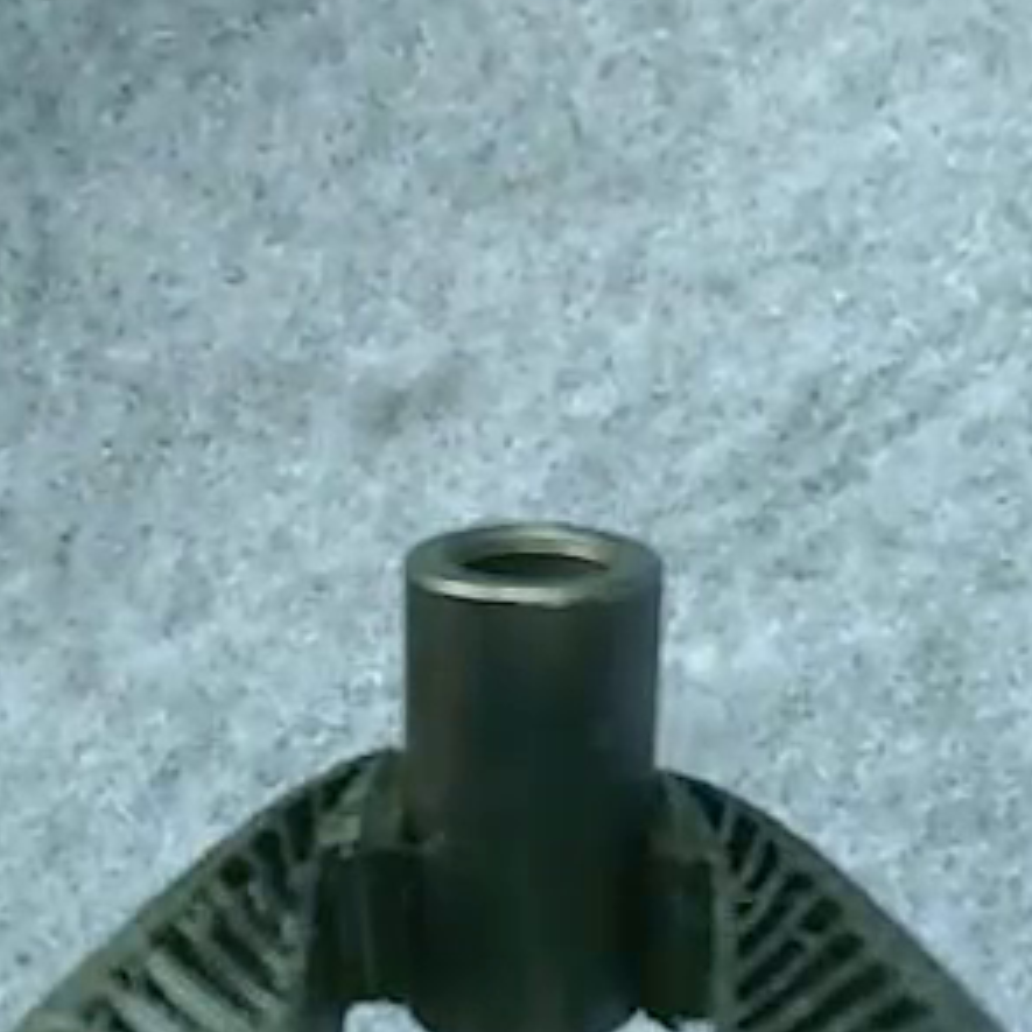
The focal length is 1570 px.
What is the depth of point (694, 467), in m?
0.19
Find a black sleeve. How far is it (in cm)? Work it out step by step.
Pixel: (526, 711)
Edges: (399, 786), (655, 791)
Apparent size = √((655 - 399)² + (791 - 786)²) = 256 px
True size ≈ 1.9 cm
Distance from the camera = focal length × true size / apparent size = 1570 × 1.9 / 256 = 11.7 cm
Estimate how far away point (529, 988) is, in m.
0.12
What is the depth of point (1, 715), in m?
0.21
